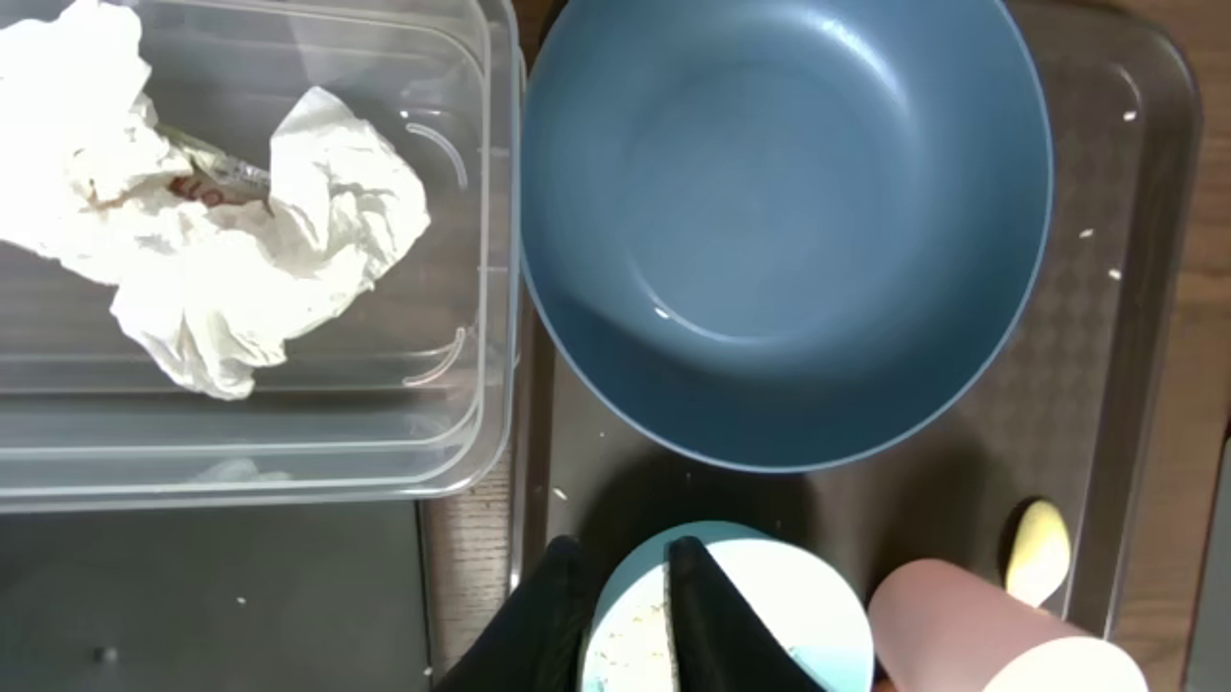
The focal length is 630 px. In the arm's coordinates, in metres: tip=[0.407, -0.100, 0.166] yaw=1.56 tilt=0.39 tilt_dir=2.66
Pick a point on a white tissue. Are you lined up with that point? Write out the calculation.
White tissue: at (233, 277)
Going straight down, the gripper lands at: (544, 384)
Offset right in the image ≈ -0.094 m
Offset up in the image ≈ 0.043 m
Image right, in the arm's axes = (cos(yaw), sin(yaw)) = (cos(1.56), sin(1.56)) = (0.011, 1.000)
Image up, in the arm's axes = (-sin(yaw), cos(yaw)) = (-1.000, 0.011)
Move = offset right × image right + offset up × image up = -0.094 × (0.011, 1.000) + 0.043 × (-1.000, 0.011) = (-0.044, -0.094) m
New position = tip + move = (0.407, -0.100) + (-0.044, -0.094) = (0.363, -0.194) m
Distance to move = √((-0.044)² + (-0.094)²) = 0.104 m
Lined up (within 0.02 m)? 0.104 ≥ 0.02, so no
